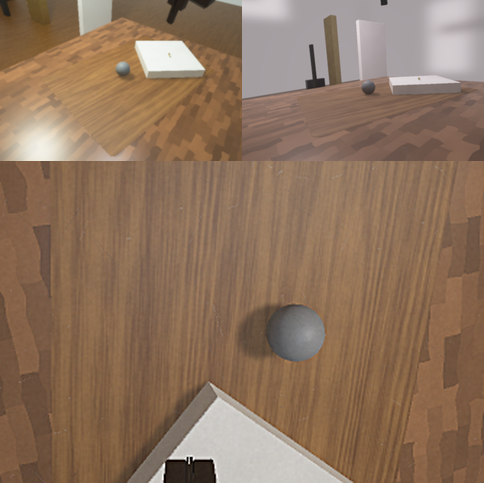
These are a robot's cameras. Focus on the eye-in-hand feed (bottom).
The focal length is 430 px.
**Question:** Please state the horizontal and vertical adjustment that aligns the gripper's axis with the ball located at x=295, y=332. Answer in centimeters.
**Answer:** Right: 9.9 cm and up: 1.7 cm.

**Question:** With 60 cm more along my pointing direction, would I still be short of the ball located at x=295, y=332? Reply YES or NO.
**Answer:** NO.

